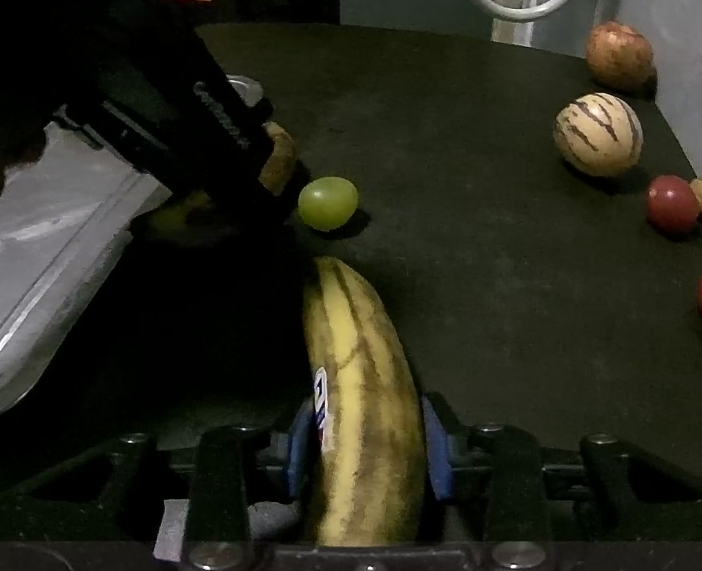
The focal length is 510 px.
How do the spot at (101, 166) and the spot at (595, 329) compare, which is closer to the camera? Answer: The spot at (595, 329)
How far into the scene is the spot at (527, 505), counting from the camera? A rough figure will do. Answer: Around 67 mm
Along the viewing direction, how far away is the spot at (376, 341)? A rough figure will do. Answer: Around 143 mm
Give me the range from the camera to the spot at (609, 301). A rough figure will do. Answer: Around 213 mm
